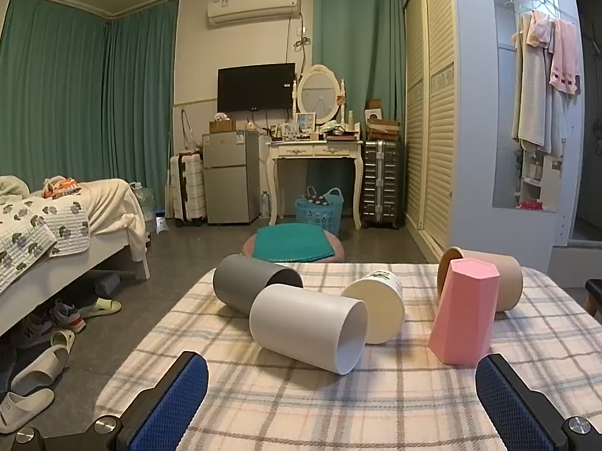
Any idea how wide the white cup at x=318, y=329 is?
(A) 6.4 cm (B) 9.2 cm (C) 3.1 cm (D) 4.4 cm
A
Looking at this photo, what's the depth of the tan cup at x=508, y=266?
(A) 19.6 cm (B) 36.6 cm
B
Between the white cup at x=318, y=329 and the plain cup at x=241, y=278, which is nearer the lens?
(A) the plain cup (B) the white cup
B
